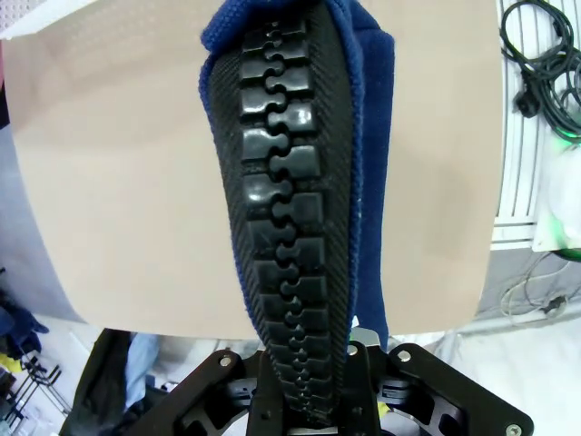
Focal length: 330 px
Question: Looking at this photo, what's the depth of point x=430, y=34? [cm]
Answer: 24.6 cm

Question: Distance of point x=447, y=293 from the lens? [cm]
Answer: 35.5 cm

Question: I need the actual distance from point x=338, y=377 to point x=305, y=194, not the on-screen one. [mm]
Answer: 47 mm

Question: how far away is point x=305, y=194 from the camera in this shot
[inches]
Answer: 2.2 in

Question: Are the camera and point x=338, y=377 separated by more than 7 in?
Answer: No

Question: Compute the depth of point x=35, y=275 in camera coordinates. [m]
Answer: 1.720 m

